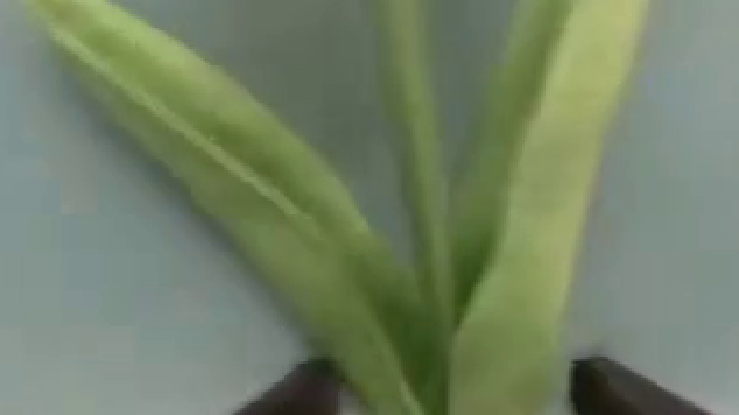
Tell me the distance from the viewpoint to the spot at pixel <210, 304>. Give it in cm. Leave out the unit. 9.9
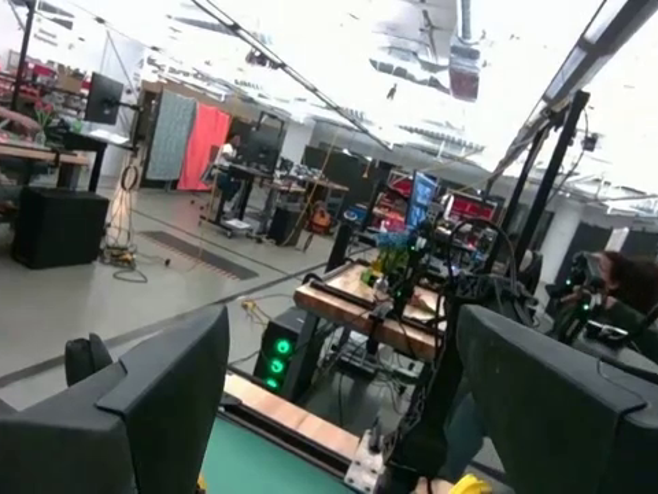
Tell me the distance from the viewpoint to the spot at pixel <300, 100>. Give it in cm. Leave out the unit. 547.2
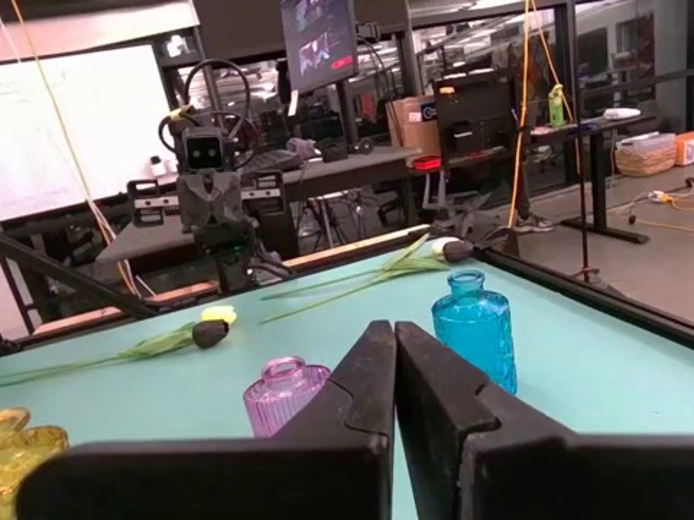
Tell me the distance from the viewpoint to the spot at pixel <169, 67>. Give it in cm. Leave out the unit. 327.0
